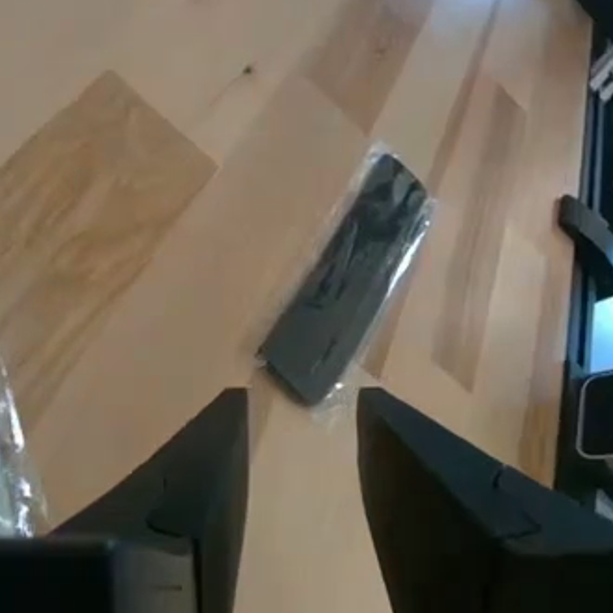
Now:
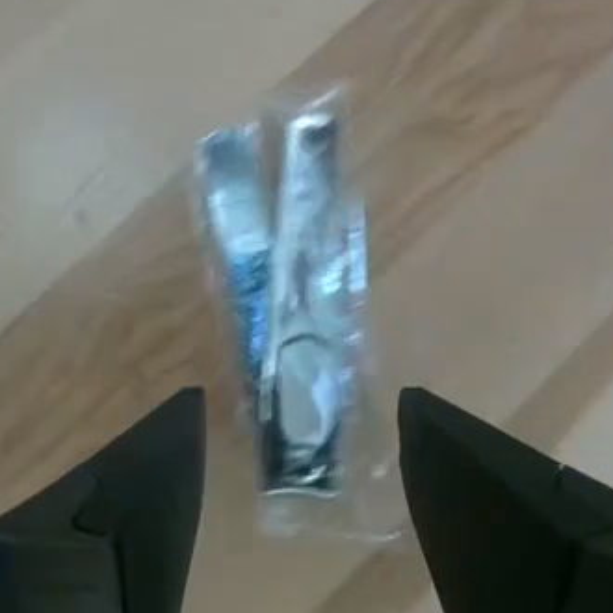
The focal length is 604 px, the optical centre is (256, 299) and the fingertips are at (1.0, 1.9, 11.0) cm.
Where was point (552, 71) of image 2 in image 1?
[146, 230]
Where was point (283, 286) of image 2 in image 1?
out of view
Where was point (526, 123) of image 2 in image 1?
[133, 272]
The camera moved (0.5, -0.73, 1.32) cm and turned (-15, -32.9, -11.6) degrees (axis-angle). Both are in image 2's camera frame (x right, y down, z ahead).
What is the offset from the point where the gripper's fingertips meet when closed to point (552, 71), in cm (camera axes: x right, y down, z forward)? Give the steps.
Same point in image 1: (146, 230)
Lens distortion: small, but the point shifts too little to triangulate reliably
Depth: about 13.8 cm
Right of the camera = (x - centre x) * depth / focal length = (552 - 256) * 13.8 / 604 = 6.8 cm
Down from the camera = (y - centre y) * depth / focal length = (71 - 299) * 13.8 / 604 = -5.2 cm
Offset = (right, down, depth) - fingertips = (6.8, -5.2, 13.8) - (1.0, 1.9, 11.0) = (5.8, -7.1, 2.8) cm
Would closing now pinch that exact spot? no
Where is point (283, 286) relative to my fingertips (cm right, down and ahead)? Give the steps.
Same point in image 1: out of view, so can't triangulate
Depth: about 12.5 cm
Right of the camera = (x - centre x) * depth / focal length = (283 - 256) * 12.5 / 604 = 0.6 cm
Down from the camera = (y - centre y) * depth / focal length = (286 - 299) * 12.5 / 604 = -0.3 cm
Offset = (right, down, depth) - fingertips = (0.6, -0.3, 12.5) - (1.0, 1.9, 11.0) = (-0.4, -2.2, 1.5) cm
Would closing now pinch that exact spot? no
